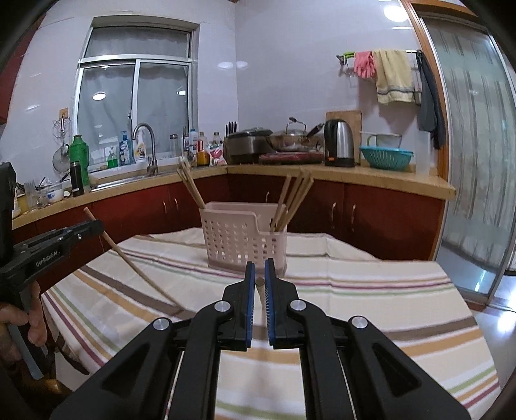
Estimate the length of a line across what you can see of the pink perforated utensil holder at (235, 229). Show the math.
Real span ≈ 15.5 cm
Edges: (241, 272), (244, 202)
Span in the image = sqrt((244 - 241)^2 + (272 - 202)^2) = 70 px
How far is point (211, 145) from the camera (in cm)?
139.6
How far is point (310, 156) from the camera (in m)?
1.016
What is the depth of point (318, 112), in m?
1.205
